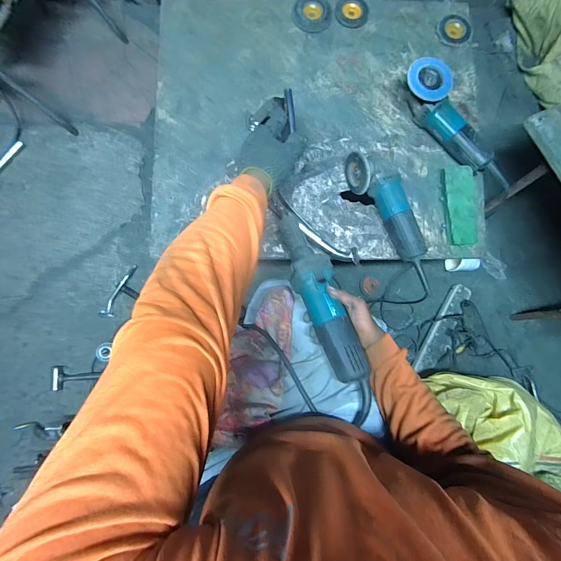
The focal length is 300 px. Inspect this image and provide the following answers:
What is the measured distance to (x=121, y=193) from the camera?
1108 mm

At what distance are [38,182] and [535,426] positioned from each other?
1664 millimetres

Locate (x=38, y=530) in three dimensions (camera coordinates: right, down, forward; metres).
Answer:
(-0.122, 0.128, 0.162)

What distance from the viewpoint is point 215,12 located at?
77.0 centimetres

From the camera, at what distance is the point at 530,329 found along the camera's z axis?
0.997m

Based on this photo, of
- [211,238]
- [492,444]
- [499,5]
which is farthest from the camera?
[499,5]

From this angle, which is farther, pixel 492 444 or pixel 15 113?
pixel 15 113

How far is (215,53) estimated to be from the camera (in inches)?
29.82

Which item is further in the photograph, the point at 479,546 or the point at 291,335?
the point at 291,335

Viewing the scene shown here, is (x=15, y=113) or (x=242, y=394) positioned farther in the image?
(x=15, y=113)

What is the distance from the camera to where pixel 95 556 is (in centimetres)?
15.9

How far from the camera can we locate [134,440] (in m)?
0.204

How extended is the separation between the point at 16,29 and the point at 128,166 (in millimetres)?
663

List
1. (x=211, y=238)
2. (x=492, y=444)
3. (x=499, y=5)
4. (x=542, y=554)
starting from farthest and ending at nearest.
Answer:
(x=499, y=5), (x=492, y=444), (x=211, y=238), (x=542, y=554)

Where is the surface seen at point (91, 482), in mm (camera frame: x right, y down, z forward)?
(-108, 118, 183)

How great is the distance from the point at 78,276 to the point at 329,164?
0.924m

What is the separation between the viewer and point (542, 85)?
1.011m

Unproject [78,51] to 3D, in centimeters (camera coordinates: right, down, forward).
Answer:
(-71.3, -81.8, 118.1)

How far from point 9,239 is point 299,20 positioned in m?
1.128

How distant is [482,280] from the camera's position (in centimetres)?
102.7

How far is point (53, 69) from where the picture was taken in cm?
116.4

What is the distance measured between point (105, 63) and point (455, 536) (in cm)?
153.9
